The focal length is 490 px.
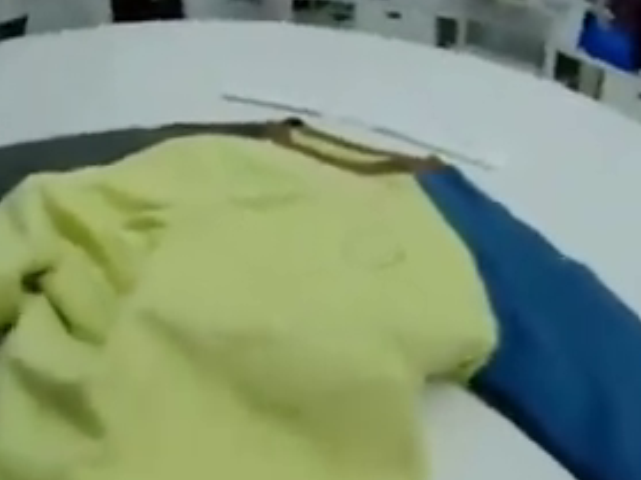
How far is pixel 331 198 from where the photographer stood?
30.1 cm

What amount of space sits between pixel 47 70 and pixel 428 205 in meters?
0.765

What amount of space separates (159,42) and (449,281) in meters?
0.857

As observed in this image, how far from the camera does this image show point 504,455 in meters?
0.161

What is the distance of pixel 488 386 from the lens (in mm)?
186

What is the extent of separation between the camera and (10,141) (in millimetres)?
426

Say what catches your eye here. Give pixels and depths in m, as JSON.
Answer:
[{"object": "grey sleeve", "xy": [35, 159], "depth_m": 0.370}, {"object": "garment", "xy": [207, 373], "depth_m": 0.136}]

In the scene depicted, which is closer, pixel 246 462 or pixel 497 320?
pixel 246 462

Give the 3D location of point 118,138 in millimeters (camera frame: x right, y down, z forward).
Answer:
(-169, -97, 401)

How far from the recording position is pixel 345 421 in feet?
0.438

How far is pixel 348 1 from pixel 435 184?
2.260m

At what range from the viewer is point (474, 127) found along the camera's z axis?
48.4 cm

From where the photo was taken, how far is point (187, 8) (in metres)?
2.597

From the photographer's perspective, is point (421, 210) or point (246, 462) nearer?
point (246, 462)

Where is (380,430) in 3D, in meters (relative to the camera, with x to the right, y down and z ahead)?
(0.019, 0.054, 0.135)

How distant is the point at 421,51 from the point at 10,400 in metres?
0.906

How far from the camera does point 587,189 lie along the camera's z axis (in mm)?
399
